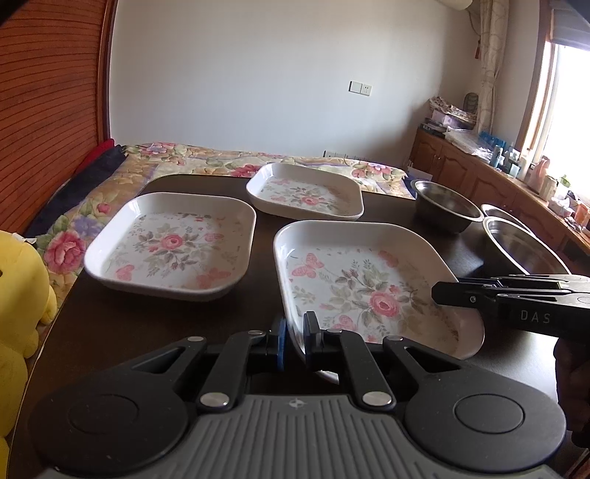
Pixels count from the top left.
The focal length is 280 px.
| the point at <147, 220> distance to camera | 0.26 m |
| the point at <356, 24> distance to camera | 1.40 m |
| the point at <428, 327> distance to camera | 0.18 m |
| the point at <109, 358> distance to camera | 0.14 m |
